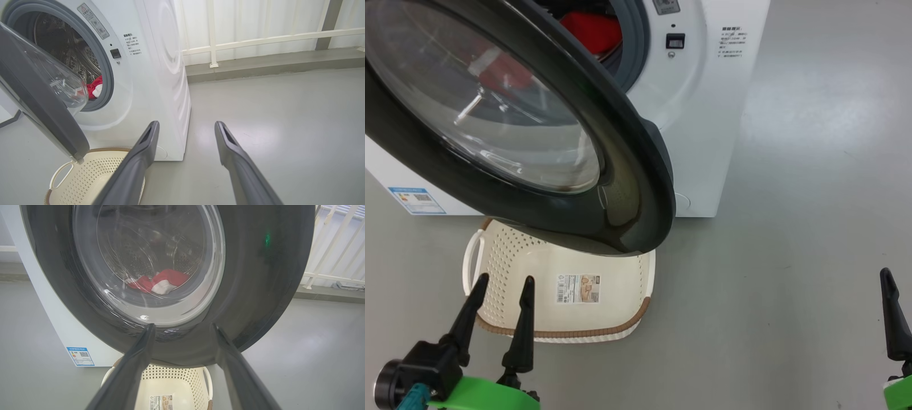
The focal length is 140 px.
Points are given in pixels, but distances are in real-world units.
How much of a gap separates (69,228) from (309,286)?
6.941 ft

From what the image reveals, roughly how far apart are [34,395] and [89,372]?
0.610 ft

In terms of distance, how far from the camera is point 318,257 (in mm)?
1420

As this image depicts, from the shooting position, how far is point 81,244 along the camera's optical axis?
12.50 inches

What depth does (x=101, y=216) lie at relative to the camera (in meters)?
0.315

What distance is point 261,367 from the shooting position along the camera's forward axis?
68.5 centimetres

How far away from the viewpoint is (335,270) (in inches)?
59.19

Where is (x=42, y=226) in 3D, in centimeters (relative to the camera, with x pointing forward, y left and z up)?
(24.3, 26.6, 17.0)

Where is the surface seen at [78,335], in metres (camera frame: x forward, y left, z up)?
(0.450, 0.346, -0.067)

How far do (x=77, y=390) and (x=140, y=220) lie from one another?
62.0cm

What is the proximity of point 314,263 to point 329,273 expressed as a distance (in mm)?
284

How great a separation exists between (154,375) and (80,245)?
48.8 centimetres

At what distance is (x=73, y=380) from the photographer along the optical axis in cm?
53.0

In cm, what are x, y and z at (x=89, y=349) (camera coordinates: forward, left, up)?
(49.3, 34.0, -12.6)

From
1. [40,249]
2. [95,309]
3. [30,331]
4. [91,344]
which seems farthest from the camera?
[30,331]

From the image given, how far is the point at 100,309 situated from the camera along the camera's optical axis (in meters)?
0.372

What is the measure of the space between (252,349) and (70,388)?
86.8 centimetres

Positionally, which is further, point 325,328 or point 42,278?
point 325,328

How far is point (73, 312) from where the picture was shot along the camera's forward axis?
0.355m

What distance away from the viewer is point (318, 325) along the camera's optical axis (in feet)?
3.491

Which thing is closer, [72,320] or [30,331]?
[72,320]

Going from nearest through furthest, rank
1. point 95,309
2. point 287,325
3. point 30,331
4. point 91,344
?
point 95,309 → point 91,344 → point 30,331 → point 287,325
